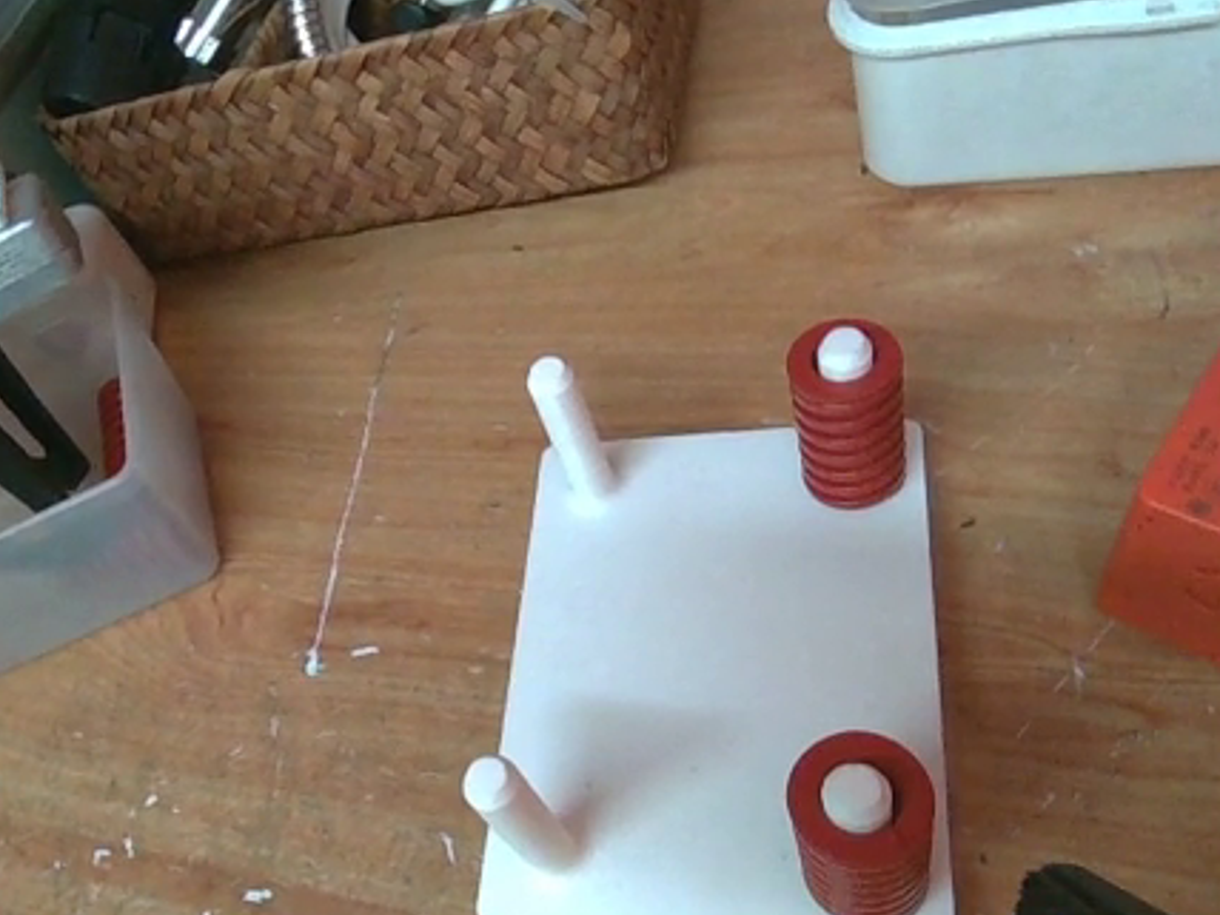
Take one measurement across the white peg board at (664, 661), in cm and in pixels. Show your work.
True size ≈ 12.0 cm
Edges: (513, 647), (939, 688)
Apparent size = √((939 − 513)² + (688 − 647)²) = 428 px
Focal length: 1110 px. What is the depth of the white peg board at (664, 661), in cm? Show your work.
Distance = focal length × true size / apparent size = 1110 × 12.0 / 428 = 31.1 cm
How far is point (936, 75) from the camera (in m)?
0.355
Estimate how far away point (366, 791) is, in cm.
34.7
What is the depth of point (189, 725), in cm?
38.2
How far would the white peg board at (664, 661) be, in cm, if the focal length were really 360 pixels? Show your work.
Distance = focal length × true size / apparent size = 360 × 12.0 / 428 = 10.1 cm
